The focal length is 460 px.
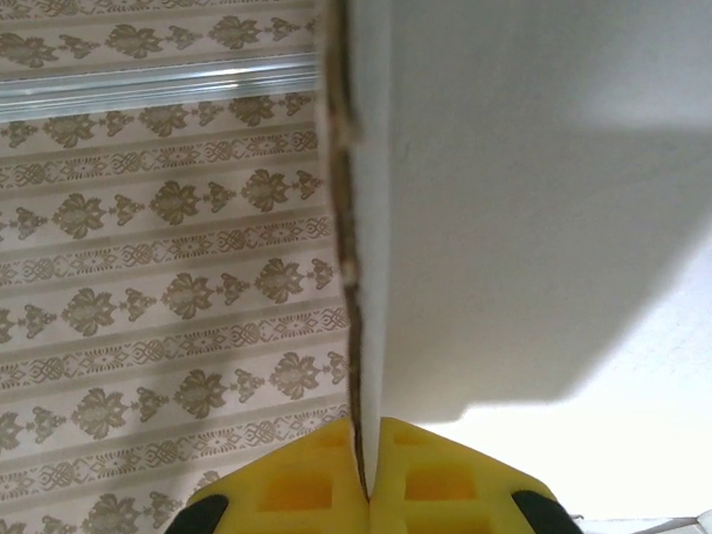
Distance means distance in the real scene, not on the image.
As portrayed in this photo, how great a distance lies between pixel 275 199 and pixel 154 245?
0.189 m

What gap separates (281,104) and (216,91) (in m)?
0.099

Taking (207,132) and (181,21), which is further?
(207,132)

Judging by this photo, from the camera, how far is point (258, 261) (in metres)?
0.686

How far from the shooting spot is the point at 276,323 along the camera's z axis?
0.674 meters

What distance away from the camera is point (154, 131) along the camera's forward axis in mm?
698

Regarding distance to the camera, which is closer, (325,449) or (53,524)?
(325,449)

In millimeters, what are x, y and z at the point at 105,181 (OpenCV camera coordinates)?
(-371, -126, 678)

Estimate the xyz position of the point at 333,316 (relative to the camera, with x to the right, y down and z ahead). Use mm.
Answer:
(-33, 73, 685)

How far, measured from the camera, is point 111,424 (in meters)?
0.626

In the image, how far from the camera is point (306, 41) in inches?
26.85

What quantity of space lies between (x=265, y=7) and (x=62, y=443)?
0.643 m

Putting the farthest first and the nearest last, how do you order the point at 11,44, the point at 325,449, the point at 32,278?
the point at 32,278 > the point at 11,44 > the point at 325,449

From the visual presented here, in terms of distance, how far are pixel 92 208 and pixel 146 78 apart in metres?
0.208

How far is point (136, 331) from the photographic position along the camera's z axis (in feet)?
2.131

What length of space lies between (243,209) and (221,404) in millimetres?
287

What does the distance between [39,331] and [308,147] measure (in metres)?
0.467

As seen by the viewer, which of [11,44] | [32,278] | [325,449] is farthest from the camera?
[32,278]

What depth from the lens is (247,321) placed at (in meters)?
0.669

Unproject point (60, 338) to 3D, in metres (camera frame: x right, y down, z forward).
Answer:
(-0.412, 0.099, 0.636)

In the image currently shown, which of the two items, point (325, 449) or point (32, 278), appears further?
point (32, 278)

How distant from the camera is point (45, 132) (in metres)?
0.677

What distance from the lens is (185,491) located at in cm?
62.2
